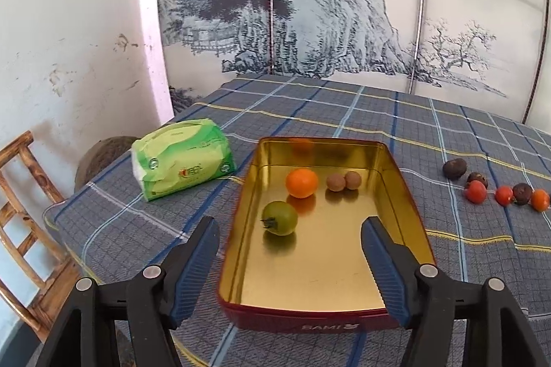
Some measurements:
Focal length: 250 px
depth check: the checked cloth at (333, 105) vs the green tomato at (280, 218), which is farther The checked cloth
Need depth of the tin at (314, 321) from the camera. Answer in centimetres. Roughly 15.4 cm
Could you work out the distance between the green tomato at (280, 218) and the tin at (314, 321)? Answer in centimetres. Roughly 11.4 cm
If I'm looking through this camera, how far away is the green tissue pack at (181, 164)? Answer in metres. Roughly 0.301 m
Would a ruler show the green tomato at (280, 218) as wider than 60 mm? No
